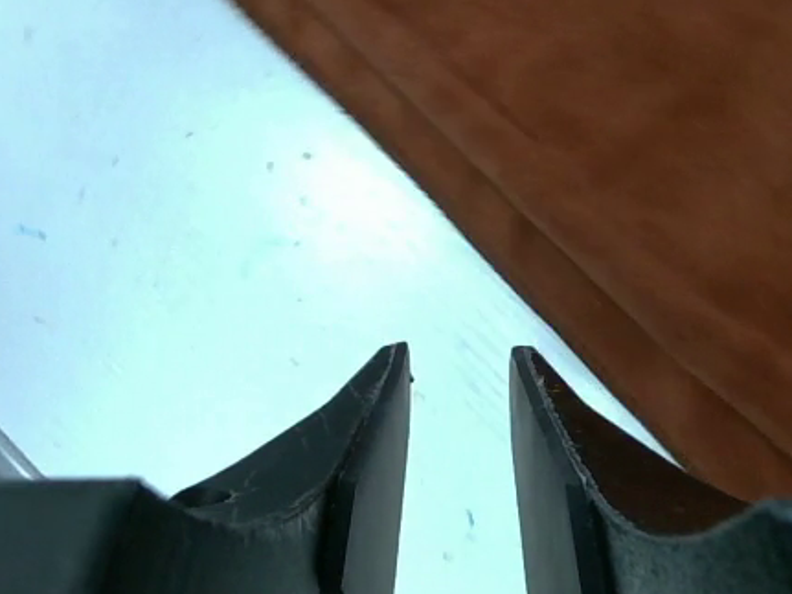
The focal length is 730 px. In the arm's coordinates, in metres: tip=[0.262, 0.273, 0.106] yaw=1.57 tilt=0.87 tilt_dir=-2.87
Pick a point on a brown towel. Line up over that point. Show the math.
Brown towel: pixel (713, 113)
Spot straight below the gripper: (546, 316)
Offset right in the image ≈ 0.052 m
Offset up in the image ≈ 0.062 m
Image right, in the arm's axes = (cos(yaw), sin(yaw)) = (cos(1.57), sin(1.57)) = (0.001, 1.000)
Image up, in the arm's axes = (-sin(yaw), cos(yaw)) = (-1.000, 0.001)
Move = offset right × image right + offset up × image up = 0.052 × (0.001, 1.000) + 0.062 × (-1.000, 0.001) = (-0.062, 0.052) m
Target = tip + move = (0.262, 0.273) + (-0.062, 0.052) = (0.200, 0.325) m
Length of the move = √((-0.062)² + 0.052²) = 0.081 m
Lined up to begin with (within 0.02 m)? 0.081 ≥ 0.02, so no
